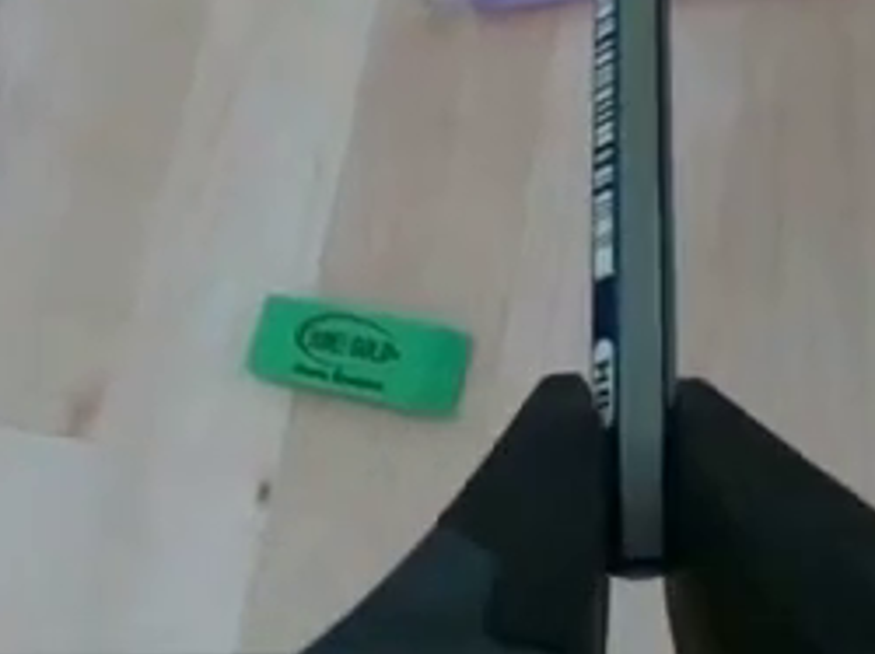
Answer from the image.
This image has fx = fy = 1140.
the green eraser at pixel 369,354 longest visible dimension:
0.049m.
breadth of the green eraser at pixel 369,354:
0.020m.
